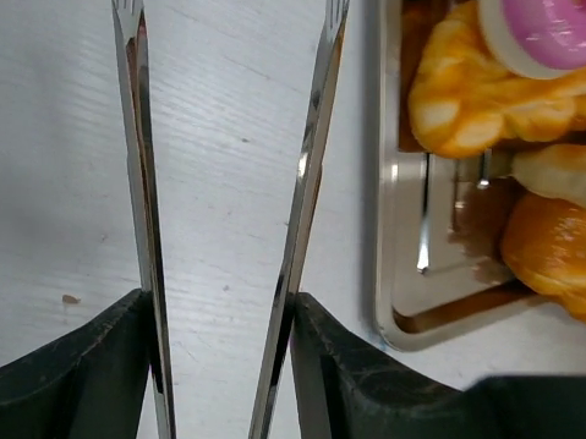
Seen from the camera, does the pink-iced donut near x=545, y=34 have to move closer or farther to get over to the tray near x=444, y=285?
farther
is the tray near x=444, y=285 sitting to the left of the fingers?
no
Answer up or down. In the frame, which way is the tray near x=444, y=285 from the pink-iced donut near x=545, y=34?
down
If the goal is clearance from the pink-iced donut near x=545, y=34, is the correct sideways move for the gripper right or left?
left
